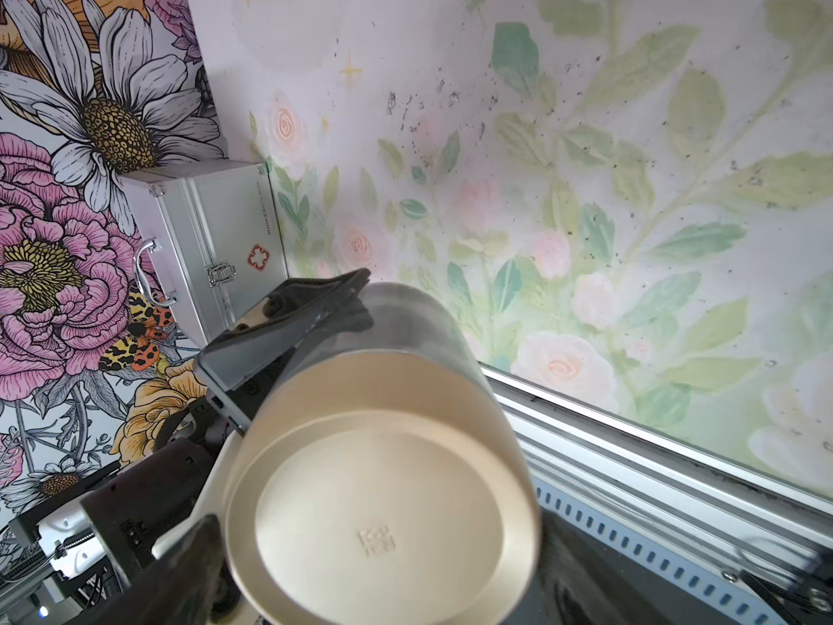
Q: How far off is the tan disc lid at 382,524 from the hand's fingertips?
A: 0.6 in.
